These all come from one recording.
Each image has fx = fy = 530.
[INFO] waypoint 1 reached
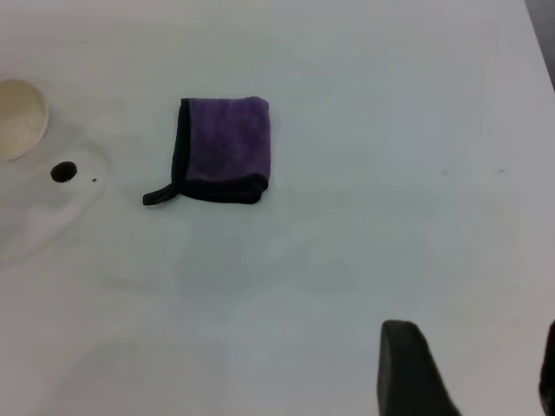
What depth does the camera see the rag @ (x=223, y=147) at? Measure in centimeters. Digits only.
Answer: 57.1
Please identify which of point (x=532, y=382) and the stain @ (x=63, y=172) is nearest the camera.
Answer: point (x=532, y=382)
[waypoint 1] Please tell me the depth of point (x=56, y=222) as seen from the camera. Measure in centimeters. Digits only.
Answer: 54.1
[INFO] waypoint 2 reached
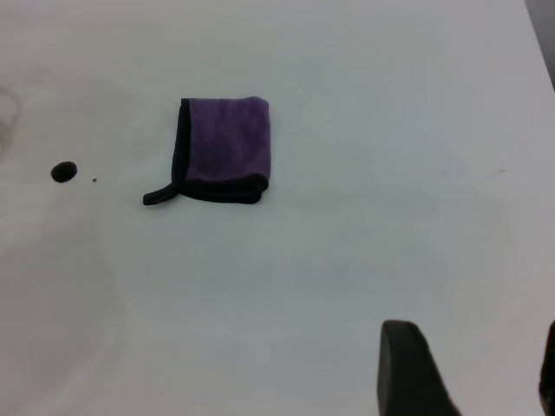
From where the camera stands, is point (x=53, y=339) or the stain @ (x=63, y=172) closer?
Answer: point (x=53, y=339)
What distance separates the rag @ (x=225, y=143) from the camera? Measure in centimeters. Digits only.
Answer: 57.4
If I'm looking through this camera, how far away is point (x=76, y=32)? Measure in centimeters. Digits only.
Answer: 68.4
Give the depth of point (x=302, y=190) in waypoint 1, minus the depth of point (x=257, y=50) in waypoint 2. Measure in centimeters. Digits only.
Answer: -10.8
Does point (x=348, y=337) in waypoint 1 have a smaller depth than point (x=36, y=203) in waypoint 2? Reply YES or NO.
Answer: YES
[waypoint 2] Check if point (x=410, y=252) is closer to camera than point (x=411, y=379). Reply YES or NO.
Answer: NO
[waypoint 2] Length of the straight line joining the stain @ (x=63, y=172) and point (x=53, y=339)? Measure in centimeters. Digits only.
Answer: 18.6
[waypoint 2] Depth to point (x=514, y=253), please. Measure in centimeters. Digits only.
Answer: 51.9
